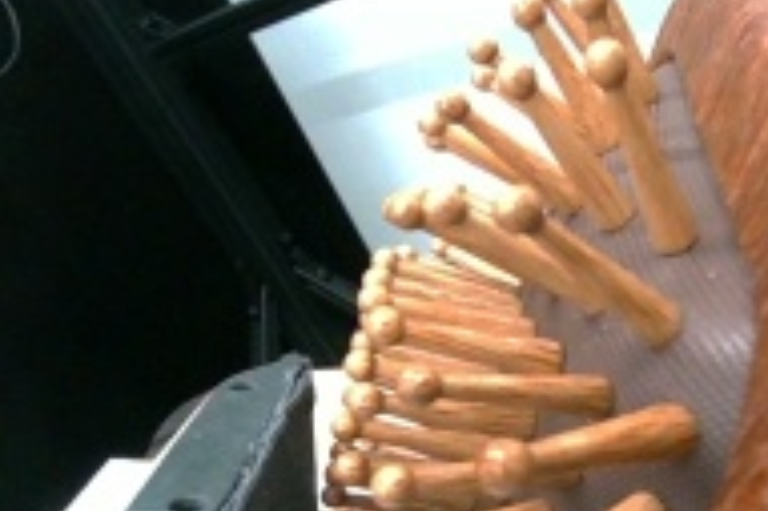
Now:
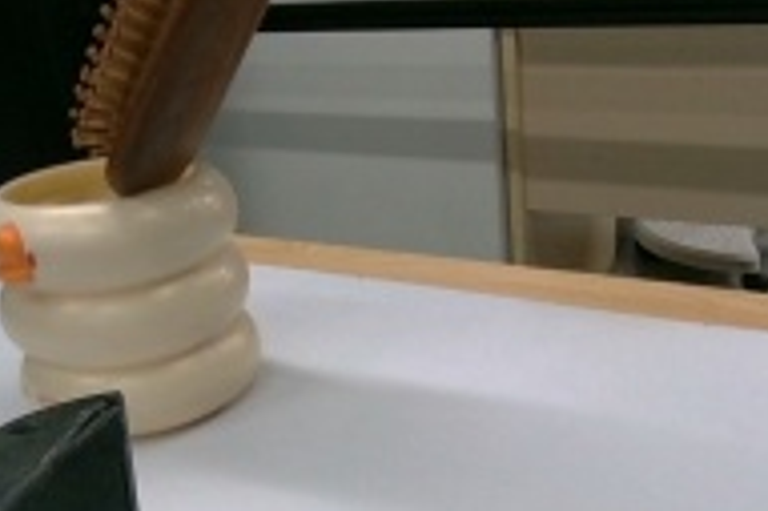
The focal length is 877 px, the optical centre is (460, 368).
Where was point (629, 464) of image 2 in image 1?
out of view
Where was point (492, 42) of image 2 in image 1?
out of view
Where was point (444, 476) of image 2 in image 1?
out of view
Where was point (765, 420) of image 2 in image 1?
out of view
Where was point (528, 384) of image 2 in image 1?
out of view
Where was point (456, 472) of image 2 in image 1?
out of view
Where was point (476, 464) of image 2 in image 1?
out of view
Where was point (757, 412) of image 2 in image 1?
out of view
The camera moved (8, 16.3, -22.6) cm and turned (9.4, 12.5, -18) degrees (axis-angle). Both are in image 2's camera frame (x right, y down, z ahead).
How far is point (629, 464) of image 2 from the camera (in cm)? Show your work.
In image 1: out of view, so can't triangulate
Estimated depth ≈ 32.0 cm
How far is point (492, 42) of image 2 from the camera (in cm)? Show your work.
In image 1: out of view, so can't triangulate
Estimated depth ≈ 145.5 cm
